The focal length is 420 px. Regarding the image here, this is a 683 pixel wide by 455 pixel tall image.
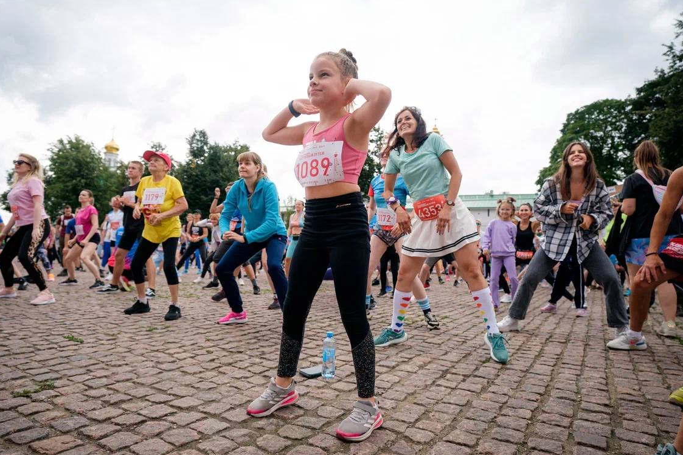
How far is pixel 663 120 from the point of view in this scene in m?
24.6

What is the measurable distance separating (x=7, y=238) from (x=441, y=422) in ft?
25.6

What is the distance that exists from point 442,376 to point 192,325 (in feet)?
11.0

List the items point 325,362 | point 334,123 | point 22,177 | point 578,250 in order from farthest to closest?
point 22,177 → point 578,250 → point 325,362 → point 334,123

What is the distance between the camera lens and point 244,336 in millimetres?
4838

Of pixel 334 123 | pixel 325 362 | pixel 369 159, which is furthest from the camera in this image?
pixel 369 159

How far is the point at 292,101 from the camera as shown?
2.93 meters

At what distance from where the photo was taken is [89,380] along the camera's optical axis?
3114mm

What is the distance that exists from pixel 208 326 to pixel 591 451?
4.31 m

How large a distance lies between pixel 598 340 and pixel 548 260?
1150mm

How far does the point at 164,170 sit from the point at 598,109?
1824 inches

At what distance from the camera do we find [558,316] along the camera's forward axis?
7.12 metres

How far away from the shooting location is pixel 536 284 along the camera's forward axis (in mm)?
5070

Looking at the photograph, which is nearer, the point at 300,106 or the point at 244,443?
the point at 244,443

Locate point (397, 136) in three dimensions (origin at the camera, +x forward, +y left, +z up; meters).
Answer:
(4.47, -0.59, 0.96)

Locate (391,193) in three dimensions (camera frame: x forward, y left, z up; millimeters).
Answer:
(4470, -531, 357)

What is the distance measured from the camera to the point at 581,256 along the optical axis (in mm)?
4859

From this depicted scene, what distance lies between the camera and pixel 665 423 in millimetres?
2626

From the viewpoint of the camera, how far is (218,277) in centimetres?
521

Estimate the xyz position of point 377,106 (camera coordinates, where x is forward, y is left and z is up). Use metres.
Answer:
(2.31, -0.20, 0.66)

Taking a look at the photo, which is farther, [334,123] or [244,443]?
[334,123]

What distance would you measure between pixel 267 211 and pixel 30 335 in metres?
2.99
